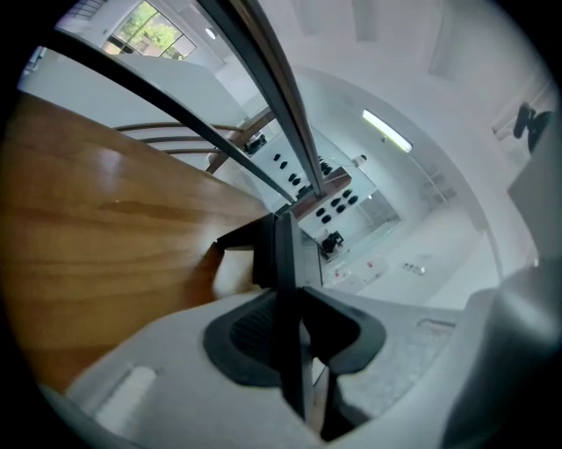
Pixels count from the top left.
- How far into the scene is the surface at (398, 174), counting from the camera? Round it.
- Close to 2.4 m.
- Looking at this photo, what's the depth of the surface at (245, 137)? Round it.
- The surface at (245, 137) sits about 1.6 m away.
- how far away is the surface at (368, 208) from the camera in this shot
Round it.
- It's 5.1 m away.
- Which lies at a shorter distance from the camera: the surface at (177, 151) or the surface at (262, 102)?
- That's the surface at (177, 151).
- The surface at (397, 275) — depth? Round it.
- Around 1.4 m.
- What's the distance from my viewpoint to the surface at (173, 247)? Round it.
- Roughly 0.1 m.
